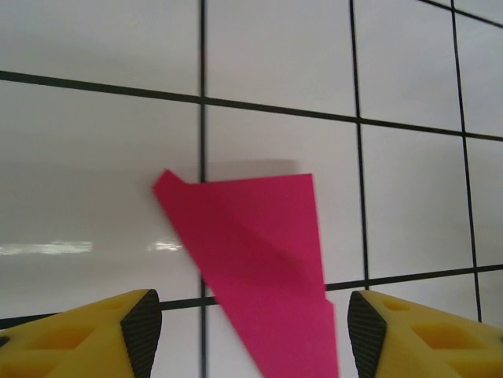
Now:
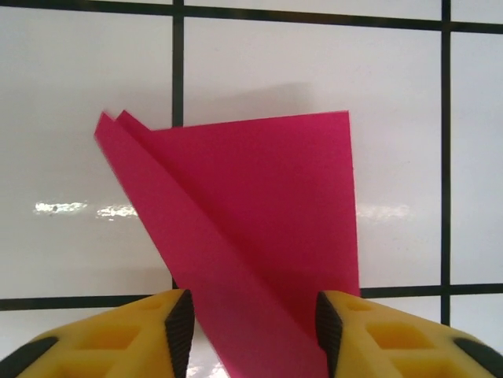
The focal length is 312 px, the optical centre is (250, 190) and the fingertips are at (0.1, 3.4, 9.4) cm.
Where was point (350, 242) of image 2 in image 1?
[317, 257]
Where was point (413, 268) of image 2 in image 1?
[349, 270]
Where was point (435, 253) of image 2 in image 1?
[360, 260]
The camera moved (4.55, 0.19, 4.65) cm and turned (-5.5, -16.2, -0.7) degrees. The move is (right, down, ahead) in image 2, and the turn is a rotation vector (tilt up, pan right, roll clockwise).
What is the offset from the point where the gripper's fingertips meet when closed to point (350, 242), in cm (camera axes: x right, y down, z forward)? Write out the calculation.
Same point in image 1: (317, 257)
Lens distortion: small
Without the rotation = (317, 257) rotated by (5.5, 16.2, 0.7) degrees = (415, 233)
Disparity in x = 415 − 350 = 65 px
Pixels from centre = 415 − 250 = 165 px
Depth = (focal length × move right − pixels from centre × move ahead) / disparity = (312 × 4.55 − 165 × 4.65) / 65 = (1419.6 − 767.25) / 65 = 652.35 / 65 = 10.0 cm
Right of the camera = (x − centre x) × depth / focal length = (350 − 250) × 10.0 / 312 = 3.2 cm
Down from the camera = (y − centre y) × depth / focal length = (242 − 190) × 10.0 / 312 = 1.7 cm
From the fingertips = (right, down, depth) − fingertips = (3.2, 1.7, 10.0) − (0.1, 3.4, 9.4) = (3.1, -1.7, 0.6) cm
If I closed now, would that point be between the fingertips? maybe
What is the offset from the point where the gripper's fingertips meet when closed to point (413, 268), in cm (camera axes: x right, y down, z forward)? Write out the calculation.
Same point in image 1: (349, 270)
Lens distortion: small
Without the rotation = (349, 270) rotated by (5.5, 16.2, 0.7) degrees = (454, 250)
Disparity in x = 454 − 413 = 41 px
Pixels from centre = 454 − 250 = 204 px
Depth = (focal length × move right − pixels from centre × move ahead) / disparity = (312 × 4.55 − 204 × 4.65) / 41 = (1419.6 − 948.6) / 41 = 471 / 41 = 11.5 cm
Right of the camera = (x − centre x) × depth / focal length = (413 − 250) × 11.5 / 312 = 6.0 cm
Down from the camera = (y − centre y) × depth / focal length = (268 − 190) × 11.5 / 312 = 2.9 cm
From the fingertips = (right, down, depth) − fingertips = (6.0, 2.9, 11.5) − (0.1, 3.4, 9.4) = (5.9, -0.5, 2.1) cm
If I closed now, would that point be between the fingertips? no
